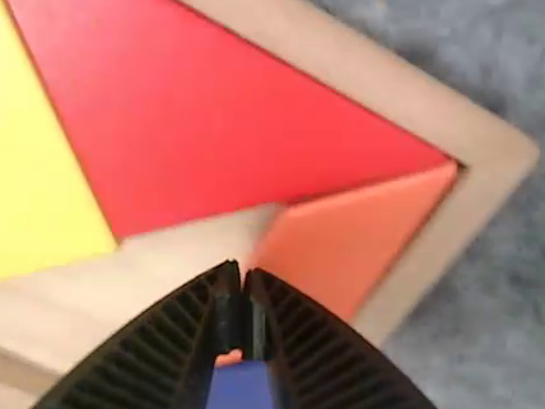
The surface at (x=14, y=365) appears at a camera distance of 150 millimeters.
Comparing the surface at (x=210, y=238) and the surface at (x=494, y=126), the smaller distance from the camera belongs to the surface at (x=494, y=126).
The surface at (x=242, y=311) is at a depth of 126 millimeters.
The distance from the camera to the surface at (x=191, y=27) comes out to 103 millimeters.
